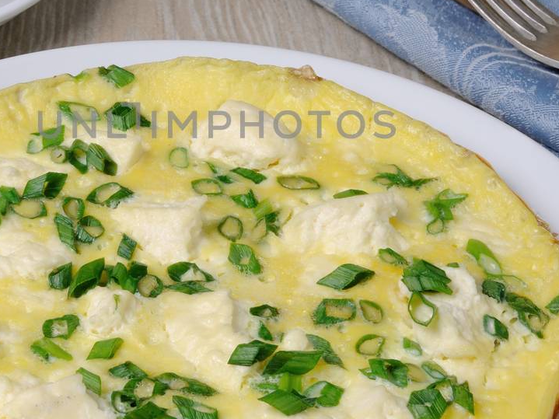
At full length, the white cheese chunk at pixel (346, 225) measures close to 0.03 m.
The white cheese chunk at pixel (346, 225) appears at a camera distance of 0.53 m.
